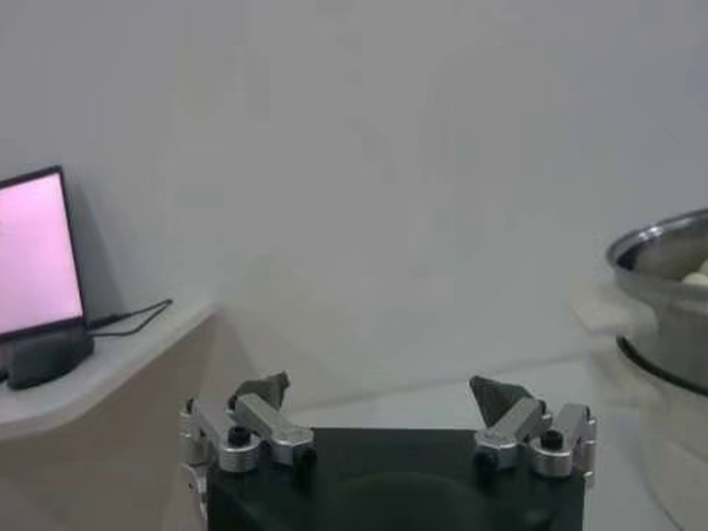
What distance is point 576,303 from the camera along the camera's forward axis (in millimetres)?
374

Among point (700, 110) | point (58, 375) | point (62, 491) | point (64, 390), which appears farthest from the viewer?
point (62, 491)

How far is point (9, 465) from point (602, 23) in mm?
1150

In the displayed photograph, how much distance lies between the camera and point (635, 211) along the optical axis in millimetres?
633

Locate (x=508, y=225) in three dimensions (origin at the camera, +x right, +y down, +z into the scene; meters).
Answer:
(0.216, -0.055, 0.658)

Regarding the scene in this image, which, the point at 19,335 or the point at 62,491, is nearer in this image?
the point at 19,335

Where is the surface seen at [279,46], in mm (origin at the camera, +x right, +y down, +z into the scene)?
(-102, -296, 645)

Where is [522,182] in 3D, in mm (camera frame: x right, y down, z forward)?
(231, -113, 644)

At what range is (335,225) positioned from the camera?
0.69 m

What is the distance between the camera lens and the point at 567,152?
628 millimetres

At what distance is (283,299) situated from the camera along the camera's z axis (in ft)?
2.36

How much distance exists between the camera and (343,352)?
0.72 meters

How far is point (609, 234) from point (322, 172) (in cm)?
40.8

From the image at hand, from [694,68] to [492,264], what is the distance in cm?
35.2

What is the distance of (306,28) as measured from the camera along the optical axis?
2.088 feet

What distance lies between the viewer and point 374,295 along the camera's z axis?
701 millimetres

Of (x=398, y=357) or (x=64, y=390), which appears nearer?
(x=64, y=390)

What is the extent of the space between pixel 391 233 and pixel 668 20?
440 millimetres

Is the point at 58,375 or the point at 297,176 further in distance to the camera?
the point at 297,176

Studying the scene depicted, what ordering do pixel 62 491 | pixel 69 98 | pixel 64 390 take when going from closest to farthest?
pixel 64 390 → pixel 69 98 → pixel 62 491

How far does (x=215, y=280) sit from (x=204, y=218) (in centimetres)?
9.5

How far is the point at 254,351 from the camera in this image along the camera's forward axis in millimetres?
741

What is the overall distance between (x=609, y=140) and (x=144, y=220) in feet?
2.19
